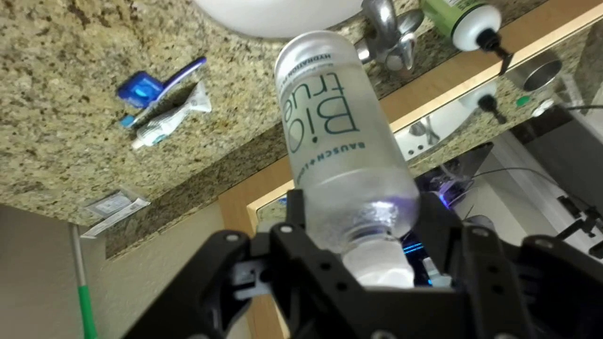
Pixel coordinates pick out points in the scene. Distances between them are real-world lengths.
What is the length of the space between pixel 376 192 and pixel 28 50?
511mm

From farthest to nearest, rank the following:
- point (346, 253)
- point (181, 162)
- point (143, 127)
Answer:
point (181, 162) > point (143, 127) > point (346, 253)

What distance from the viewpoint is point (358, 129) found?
165 millimetres

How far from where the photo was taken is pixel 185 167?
28.65 inches

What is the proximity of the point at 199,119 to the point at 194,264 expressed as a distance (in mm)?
571

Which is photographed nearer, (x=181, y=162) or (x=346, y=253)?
(x=346, y=253)

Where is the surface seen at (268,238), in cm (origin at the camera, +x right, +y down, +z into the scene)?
(-1.2, 2.5, 12.6)

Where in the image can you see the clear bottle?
[337,122]

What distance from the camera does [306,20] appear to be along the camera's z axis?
54.1 centimetres

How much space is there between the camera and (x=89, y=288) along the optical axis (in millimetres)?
767

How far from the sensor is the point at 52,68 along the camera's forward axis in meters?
0.475

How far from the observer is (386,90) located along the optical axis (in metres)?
0.588

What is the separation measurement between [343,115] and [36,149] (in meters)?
0.614

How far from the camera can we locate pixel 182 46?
50.9 centimetres

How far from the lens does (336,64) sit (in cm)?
19.2

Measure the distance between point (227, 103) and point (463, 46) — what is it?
1.297 feet

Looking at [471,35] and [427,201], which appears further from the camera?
[471,35]

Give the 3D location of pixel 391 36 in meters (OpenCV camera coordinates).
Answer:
(0.133, -0.198, 0.510)
